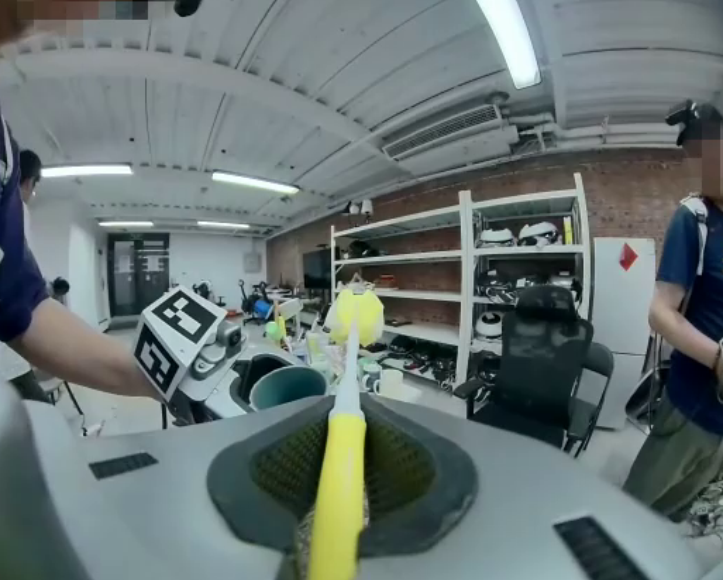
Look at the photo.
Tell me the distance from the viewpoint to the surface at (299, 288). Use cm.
470.4
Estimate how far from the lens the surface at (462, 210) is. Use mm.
1754
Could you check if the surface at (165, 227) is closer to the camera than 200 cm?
no
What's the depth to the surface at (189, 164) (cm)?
214.5
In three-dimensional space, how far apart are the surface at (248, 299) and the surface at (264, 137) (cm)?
382.7
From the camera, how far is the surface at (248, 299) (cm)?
478.9
